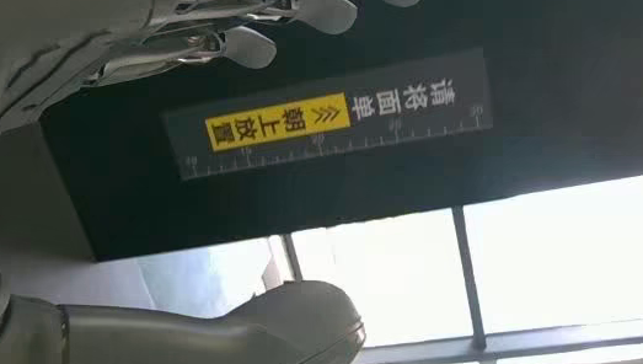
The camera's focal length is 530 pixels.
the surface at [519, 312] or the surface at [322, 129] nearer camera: The surface at [322, 129]
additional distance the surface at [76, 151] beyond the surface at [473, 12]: 63mm
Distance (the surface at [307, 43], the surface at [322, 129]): 49mm
